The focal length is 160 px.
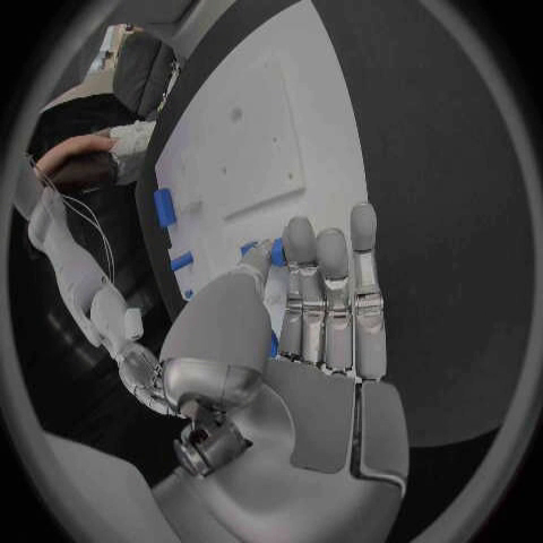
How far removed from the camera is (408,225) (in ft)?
0.30

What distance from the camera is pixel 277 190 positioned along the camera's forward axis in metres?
0.13

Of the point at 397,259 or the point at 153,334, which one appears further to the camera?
the point at 153,334

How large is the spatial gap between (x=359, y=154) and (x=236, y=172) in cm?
11.5

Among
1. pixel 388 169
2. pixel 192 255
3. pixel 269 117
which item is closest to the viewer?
pixel 388 169

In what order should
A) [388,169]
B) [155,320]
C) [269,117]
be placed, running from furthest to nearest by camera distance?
[155,320] → [269,117] → [388,169]

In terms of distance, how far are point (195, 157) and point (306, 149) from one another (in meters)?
0.16

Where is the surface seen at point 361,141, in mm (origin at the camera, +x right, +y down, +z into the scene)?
(67, -80, 90)

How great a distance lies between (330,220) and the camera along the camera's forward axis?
0.12 meters

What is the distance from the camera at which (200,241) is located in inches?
8.99

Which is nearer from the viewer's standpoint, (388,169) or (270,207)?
(388,169)

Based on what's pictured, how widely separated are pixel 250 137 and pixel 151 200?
40.7cm

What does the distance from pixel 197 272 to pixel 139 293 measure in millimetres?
1027

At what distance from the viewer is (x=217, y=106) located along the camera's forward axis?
132 millimetres

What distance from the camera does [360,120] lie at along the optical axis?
0.08m

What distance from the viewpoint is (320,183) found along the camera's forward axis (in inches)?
4.56

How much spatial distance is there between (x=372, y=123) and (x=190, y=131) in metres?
0.23

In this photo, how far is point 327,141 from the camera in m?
0.10

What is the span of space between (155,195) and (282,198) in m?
0.25

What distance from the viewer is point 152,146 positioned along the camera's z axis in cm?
26.8

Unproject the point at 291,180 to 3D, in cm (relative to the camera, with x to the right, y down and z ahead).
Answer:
(1.5, -6.2, 12.0)

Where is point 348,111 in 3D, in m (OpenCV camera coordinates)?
(0.058, -0.099, 0.085)

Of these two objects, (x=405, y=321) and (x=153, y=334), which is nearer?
(x=405, y=321)
